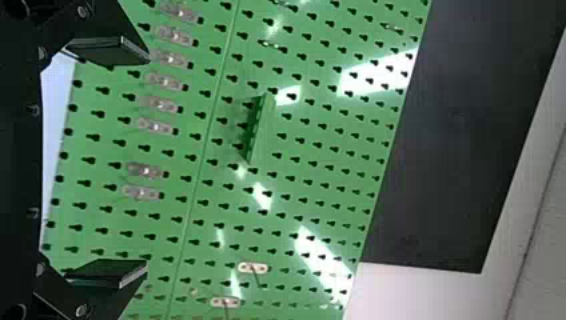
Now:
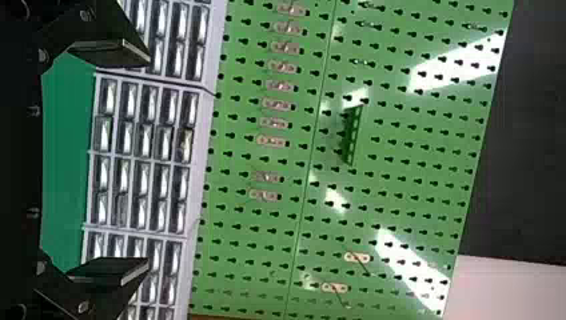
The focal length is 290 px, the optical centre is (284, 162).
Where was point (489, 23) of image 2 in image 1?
[405, 26]
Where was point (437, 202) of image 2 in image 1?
[342, 208]
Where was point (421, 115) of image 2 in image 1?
[332, 114]
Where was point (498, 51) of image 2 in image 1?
[412, 57]
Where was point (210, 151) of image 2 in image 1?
[66, 131]
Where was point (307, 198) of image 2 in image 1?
[197, 198]
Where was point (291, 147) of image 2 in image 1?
[180, 136]
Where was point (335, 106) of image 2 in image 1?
[238, 92]
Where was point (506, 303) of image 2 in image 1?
[400, 307]
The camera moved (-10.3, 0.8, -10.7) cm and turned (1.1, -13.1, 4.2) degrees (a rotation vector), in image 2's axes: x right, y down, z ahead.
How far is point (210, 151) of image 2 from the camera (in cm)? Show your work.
Same point in image 1: (66, 131)
Lens distortion: small
With the camera's turn undone = (66, 131) rotated by (-1.1, 13.1, -4.2) degrees = (155, 152)
Parallax in x = 155 - 210 = -55 px
Pixels from centre = 155 - 284 = -129 px
Depth = (focal length * move right - pixels from centre * move ahead) / parallax = (290 * (-10.3) - (-129) * (-10.7)) / (-55) = (-2987 - 1380.3) / (-55) = -4367.3 / (-55) = 79.4 cm
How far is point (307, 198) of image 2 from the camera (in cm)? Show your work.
Same point in image 1: (197, 198)
Lens distortion: small
With the camera's turn undone = (197, 198) rotated by (-1.1, 13.1, -4.2) degrees = (268, 206)
Parallax in x = 268 - 307 = -39 px
Pixels from centre = 268 - 284 = -16 px
Depth = (focal length * move right - pixels from centre * move ahead) / parallax = (290 * (-10.3) - (-16) * (-10.7)) / (-39) = (-2987 - 171.2) / (-39) = -3158.2 / (-39) = 81.0 cm
